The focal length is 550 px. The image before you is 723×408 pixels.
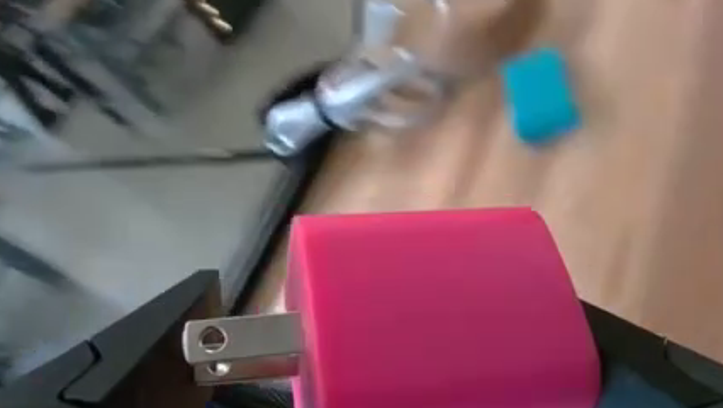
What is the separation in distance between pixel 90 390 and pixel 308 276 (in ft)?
0.10

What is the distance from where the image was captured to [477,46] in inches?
15.32

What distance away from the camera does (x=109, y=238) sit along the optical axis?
2.61 m

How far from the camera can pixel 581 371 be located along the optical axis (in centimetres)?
7.3

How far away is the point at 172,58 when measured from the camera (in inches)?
119.89

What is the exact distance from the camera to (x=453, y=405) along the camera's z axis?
7.0 centimetres

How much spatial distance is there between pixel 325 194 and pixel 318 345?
0.36 metres

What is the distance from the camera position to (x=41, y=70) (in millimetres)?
2727

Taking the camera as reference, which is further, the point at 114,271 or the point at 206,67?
the point at 206,67

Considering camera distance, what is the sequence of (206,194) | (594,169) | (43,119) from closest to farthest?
1. (594,169)
2. (206,194)
3. (43,119)

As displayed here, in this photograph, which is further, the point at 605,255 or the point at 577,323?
the point at 605,255

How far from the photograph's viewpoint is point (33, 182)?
9.521 feet

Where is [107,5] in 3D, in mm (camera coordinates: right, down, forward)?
(-1345, -1047, 2804)

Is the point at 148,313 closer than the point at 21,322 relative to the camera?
Yes

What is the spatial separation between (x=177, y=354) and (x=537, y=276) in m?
0.05

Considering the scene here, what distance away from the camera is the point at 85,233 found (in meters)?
2.67

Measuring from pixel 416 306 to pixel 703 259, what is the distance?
0.706ft

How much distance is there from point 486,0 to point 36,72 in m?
2.99

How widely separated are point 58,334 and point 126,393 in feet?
9.11

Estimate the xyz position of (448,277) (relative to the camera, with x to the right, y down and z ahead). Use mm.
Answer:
(12, 10, 76)

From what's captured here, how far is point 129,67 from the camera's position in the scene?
293.4 cm

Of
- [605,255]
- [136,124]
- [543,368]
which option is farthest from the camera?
[136,124]

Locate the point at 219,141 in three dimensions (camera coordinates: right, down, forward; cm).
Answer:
(-69.2, -30.0, 262.6)
